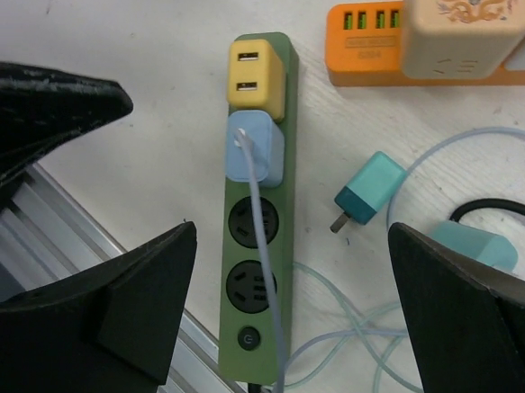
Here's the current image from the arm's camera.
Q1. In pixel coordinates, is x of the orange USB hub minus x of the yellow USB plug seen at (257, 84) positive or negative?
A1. positive

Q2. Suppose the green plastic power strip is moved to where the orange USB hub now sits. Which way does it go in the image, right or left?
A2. right

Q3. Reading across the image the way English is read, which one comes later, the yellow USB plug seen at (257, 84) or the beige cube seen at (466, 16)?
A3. the beige cube

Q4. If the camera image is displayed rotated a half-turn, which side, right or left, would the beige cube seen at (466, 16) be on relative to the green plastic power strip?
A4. left

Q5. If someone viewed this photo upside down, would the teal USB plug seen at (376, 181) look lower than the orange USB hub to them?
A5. no

